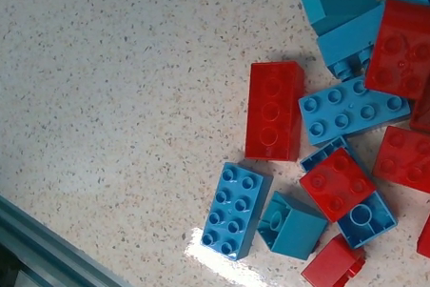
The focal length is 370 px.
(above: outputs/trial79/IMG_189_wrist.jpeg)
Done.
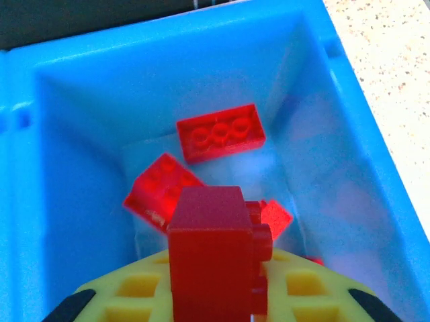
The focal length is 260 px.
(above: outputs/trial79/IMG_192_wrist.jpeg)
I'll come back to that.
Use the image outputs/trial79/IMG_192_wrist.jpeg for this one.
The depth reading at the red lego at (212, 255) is 55 mm.
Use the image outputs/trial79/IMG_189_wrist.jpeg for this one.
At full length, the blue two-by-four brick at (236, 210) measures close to 61 mm.
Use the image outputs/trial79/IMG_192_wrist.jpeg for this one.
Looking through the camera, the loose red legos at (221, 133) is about 204 mm away.
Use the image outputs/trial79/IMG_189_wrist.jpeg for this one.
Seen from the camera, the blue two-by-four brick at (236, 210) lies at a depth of 255 mm.
